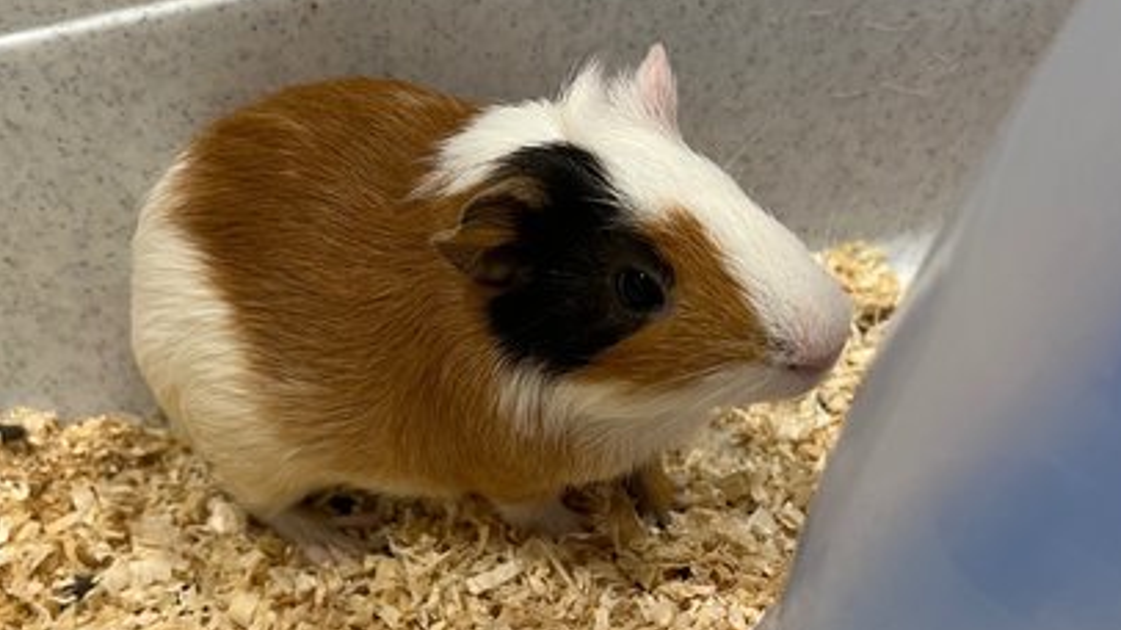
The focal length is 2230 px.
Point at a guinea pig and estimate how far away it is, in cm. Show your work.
Location: (465, 297)
Opposite edges: (133, 308), (840, 291)
Apparent size = sqrt((840 - 133)**2 + (308 - 291)**2) = 707 px
Real size ~ 18.0 cm
Distance from the camera = focal length * real size / apparent size = 2230 * 18.0 / 707 = 56.8 cm
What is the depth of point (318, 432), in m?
0.589
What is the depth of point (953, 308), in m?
0.392
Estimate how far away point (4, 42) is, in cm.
59.0
